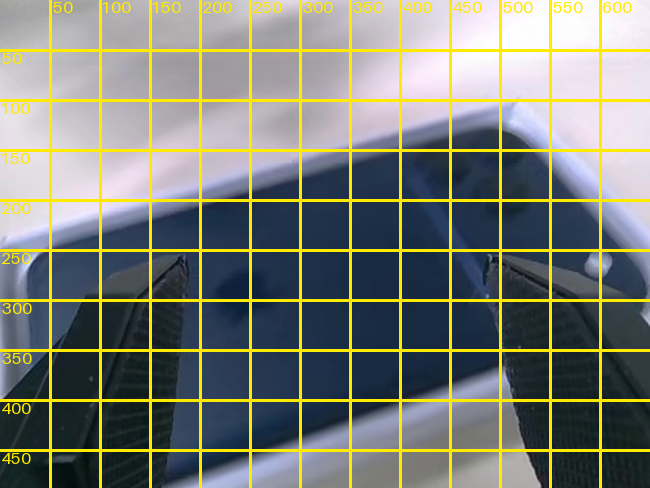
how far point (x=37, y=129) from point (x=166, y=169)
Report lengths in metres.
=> 0.064 m.
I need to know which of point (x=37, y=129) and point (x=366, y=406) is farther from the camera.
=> Point (x=37, y=129).
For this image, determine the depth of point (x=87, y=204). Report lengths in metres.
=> 0.201 m.
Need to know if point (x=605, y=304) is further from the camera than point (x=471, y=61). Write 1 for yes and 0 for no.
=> 0
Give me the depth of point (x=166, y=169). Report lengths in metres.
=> 0.212 m.
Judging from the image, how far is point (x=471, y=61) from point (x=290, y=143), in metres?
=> 0.084 m.
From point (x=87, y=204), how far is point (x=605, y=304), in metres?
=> 0.171 m.
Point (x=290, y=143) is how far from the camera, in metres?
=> 0.217 m.
